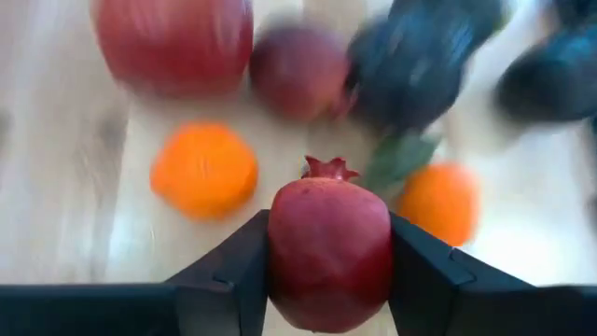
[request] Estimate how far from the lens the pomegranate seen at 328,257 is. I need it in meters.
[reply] 0.090 m.
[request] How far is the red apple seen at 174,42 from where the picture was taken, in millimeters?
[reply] 113 mm.
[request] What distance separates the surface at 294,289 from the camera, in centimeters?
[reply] 9.2 cm.
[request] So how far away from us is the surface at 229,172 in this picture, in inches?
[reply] 5.0 in.
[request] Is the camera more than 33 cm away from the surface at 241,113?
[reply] No.
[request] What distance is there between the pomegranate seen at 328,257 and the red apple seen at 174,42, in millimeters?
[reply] 95 mm.
